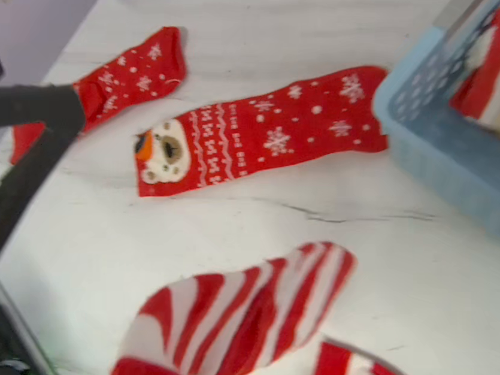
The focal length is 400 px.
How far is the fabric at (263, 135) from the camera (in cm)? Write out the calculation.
Actual span ≈ 6.5 cm
Opposite edges: (255, 97), (270, 168)
Span in pixels = √((270 − 255)² + (168 − 97)²) = 73 px
Depth = focal length × actual span ÷ span in pixels = 400 × 6.5 ÷ 73 = 35.6 cm
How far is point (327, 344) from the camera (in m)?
0.306
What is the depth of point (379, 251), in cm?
31.3
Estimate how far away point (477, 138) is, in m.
0.300
